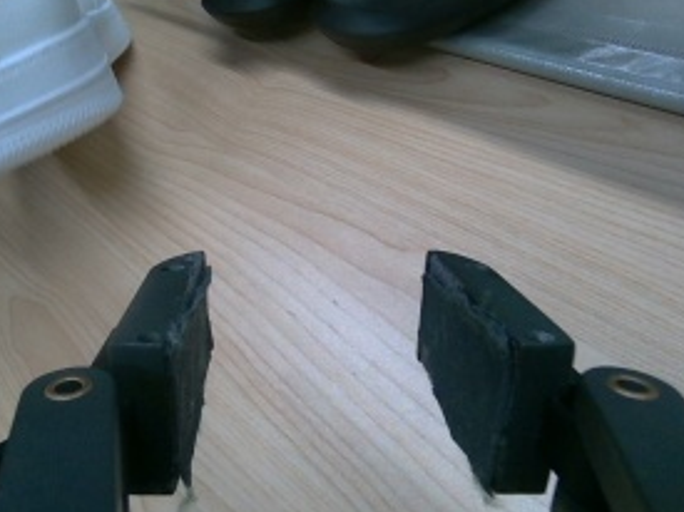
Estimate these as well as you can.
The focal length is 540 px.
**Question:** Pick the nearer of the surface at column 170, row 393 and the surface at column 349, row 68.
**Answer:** The surface at column 170, row 393.

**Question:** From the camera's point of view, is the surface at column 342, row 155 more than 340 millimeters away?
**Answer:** No.

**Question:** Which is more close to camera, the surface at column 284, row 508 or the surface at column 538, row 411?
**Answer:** The surface at column 538, row 411.

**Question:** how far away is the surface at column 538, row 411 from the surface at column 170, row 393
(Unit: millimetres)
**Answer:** 49 millimeters.

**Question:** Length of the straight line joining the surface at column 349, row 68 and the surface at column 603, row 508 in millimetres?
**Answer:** 265 millimeters.

